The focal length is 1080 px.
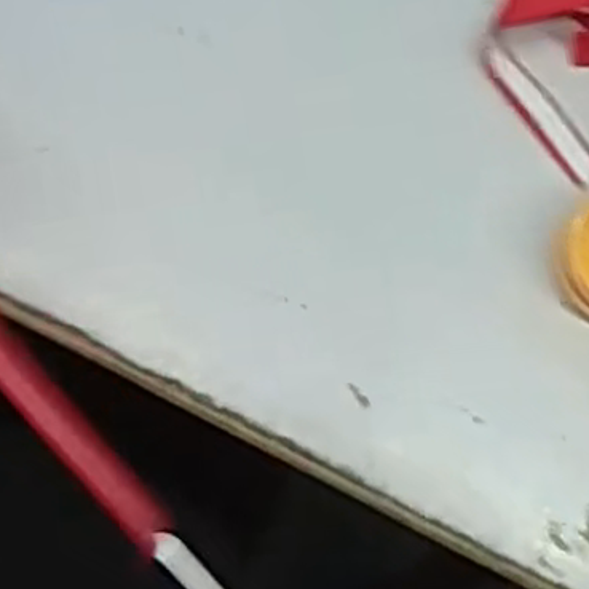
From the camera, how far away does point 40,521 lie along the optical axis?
627mm

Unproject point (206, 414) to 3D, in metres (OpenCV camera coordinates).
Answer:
(-0.034, 0.046, 0.415)

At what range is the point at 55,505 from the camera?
62.5 centimetres

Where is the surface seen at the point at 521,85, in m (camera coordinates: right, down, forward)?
(0.095, -0.088, 0.455)

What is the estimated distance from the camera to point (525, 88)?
456 mm

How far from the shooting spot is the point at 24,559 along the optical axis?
63.0cm

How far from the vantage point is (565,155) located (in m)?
0.45

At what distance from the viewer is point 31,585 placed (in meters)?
0.63

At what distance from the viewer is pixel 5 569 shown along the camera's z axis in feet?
2.06

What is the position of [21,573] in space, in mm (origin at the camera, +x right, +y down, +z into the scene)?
(-160, 163, 630)

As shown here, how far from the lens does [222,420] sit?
0.41m

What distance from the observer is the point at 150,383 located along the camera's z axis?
417 millimetres
